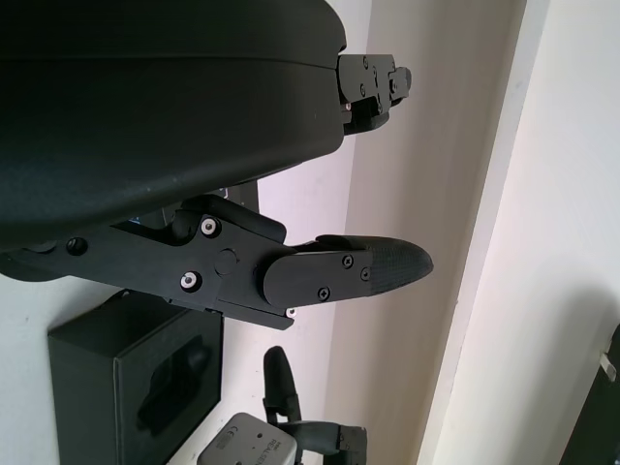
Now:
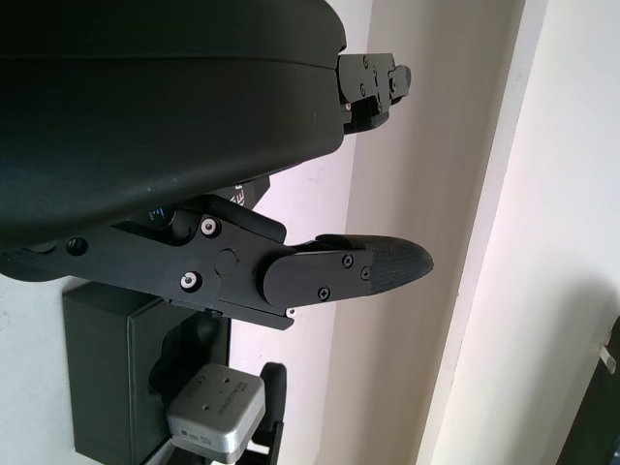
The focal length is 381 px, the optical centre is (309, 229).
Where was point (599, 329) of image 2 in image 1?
[599, 337]
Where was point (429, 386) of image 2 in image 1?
[428, 392]
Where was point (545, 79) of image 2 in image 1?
[546, 85]
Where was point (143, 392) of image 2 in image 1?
[132, 431]
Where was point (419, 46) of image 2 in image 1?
[419, 51]
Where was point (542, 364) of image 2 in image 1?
[541, 370]
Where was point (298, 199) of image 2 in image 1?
[295, 210]
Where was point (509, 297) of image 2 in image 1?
[508, 304]
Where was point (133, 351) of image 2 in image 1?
[120, 391]
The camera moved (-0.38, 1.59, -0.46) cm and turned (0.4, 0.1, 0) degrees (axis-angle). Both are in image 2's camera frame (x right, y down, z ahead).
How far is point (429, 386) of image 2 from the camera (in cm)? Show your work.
Same point in image 1: (428, 392)
Lens distortion: small
Corrected for the turn = (428, 392) rotated by (-0.4, -0.1, 0) degrees = (428, 395)
Shift in y = 395 - 386 = 9 px, too small to triangulate
Estimated depth ≈ 70.5 cm
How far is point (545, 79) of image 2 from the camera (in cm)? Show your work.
Same point in image 1: (546, 85)
Lens distortion: small
Corrected for the turn = (546, 85) rotated by (-0.4, -0.1, 0) degrees = (544, 88)
Shift in y = 88 - 79 = 9 px, too small to triangulate
Estimated depth ≈ 58.0 cm
